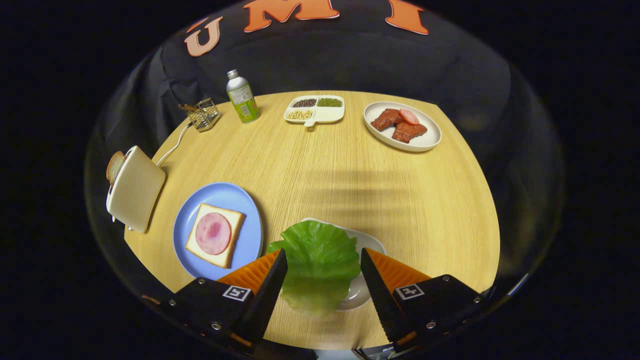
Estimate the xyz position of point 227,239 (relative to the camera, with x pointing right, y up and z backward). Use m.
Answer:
(-0.155, -0.096, -0.215)

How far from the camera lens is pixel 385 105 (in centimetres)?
40.6

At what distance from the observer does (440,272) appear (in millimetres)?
181

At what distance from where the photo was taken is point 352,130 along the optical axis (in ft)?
1.183

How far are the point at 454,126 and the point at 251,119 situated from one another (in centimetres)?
63.7

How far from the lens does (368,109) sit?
37.5 cm

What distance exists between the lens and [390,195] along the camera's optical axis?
266 millimetres

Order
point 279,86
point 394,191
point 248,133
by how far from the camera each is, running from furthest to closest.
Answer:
point 279,86
point 248,133
point 394,191

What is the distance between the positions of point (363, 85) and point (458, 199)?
1.822 ft

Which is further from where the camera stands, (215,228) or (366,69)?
(366,69)

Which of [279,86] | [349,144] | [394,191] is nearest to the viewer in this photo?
[394,191]

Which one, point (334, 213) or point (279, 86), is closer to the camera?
point (334, 213)

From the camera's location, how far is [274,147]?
347 millimetres

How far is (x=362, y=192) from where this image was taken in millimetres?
273

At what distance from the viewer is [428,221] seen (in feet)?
0.768

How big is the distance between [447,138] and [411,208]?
0.934 ft

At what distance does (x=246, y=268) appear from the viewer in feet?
0.326

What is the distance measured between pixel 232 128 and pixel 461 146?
2.193ft

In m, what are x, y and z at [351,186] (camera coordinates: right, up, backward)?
(0.046, 0.001, -0.281)

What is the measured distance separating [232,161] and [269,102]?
31.4 cm

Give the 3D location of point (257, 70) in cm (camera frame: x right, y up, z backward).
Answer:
(-29.3, 57.5, -48.4)

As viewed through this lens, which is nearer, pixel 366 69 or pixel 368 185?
pixel 368 185

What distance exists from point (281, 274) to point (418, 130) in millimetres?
418
